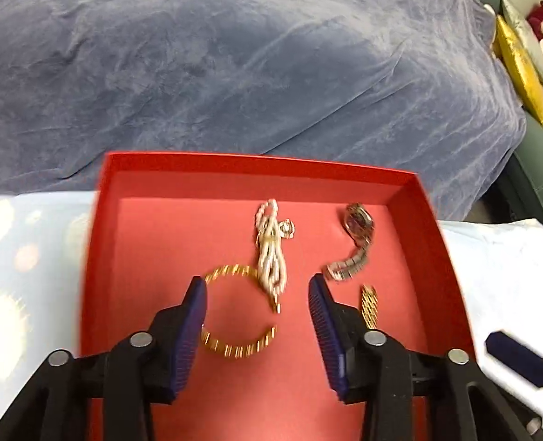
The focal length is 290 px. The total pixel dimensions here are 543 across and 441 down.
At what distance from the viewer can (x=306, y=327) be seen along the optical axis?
0.19 meters

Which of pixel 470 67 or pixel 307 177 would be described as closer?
pixel 307 177

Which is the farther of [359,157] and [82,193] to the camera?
[359,157]

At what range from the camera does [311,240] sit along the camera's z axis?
221 mm

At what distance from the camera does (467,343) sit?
160 millimetres

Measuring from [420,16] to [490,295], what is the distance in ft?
3.08

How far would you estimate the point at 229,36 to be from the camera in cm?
45.6

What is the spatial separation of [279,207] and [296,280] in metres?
0.06

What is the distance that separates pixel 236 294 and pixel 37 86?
620mm

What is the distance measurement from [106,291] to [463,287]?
31.7 cm

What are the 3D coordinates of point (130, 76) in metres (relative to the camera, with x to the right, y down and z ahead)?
(-0.272, -0.280, 0.463)

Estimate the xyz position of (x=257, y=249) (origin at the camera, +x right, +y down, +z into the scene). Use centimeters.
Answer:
(-1.0, 2.1, 20.5)

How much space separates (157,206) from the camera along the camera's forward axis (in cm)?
19.9

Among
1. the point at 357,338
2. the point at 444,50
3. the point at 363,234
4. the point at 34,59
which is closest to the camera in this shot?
the point at 357,338

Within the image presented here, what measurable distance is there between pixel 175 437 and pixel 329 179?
0.21 metres

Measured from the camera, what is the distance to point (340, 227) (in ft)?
0.77

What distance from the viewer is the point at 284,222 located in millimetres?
214

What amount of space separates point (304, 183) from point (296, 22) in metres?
0.45

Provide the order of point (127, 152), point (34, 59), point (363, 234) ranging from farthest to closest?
point (34, 59) > point (363, 234) > point (127, 152)

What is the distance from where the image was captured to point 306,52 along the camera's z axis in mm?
501

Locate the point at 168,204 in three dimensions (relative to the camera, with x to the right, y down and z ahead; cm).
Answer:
(-7.5, -1.1, 20.2)

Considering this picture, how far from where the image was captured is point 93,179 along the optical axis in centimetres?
60.2

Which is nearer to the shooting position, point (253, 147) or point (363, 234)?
point (363, 234)
